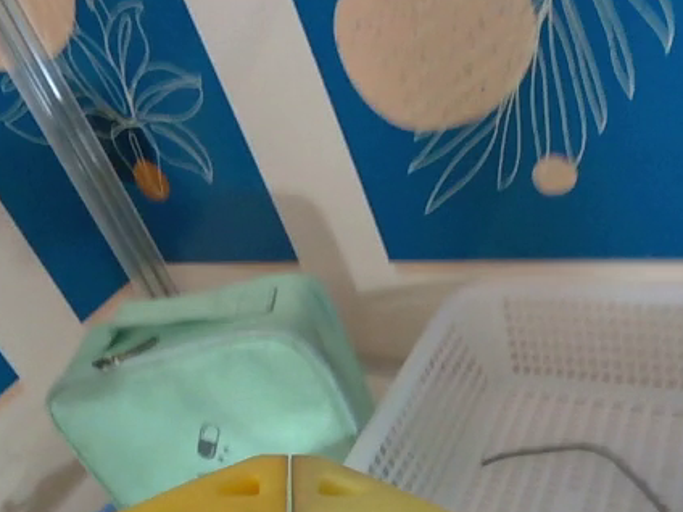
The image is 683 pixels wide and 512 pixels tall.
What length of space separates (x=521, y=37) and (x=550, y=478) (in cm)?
35.7

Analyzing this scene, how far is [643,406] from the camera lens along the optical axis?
22.65 inches

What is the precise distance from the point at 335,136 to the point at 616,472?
38.5 cm

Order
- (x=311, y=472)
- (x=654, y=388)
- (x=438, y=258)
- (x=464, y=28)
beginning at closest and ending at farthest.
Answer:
(x=311, y=472) → (x=464, y=28) → (x=654, y=388) → (x=438, y=258)

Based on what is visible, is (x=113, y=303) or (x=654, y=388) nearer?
(x=654, y=388)

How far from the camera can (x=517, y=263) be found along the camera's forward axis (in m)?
0.617

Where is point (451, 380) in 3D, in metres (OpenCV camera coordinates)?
(0.102, 0.116, 0.601)

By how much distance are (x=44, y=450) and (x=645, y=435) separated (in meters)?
0.688

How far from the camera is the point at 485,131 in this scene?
55.2 cm

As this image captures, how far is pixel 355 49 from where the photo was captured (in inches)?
22.17

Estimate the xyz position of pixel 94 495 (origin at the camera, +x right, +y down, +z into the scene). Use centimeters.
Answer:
(-29.2, 28.4, 72.1)

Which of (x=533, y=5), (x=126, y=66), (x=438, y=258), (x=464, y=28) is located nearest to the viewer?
(x=533, y=5)

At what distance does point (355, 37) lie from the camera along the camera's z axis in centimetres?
55.7

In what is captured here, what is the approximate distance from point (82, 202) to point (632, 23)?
2.210 ft

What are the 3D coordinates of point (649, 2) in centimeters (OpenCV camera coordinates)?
(20.5, -16.9, 44.1)

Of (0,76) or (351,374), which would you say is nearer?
(351,374)

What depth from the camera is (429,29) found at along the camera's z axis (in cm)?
52.1

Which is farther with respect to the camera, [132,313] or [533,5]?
[132,313]

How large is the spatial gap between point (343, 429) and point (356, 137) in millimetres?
274

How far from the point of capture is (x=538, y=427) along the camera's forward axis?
591 mm

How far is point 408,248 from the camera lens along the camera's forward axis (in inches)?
26.46

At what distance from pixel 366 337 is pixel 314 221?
16.8cm

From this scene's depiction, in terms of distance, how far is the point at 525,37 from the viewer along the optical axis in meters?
0.491
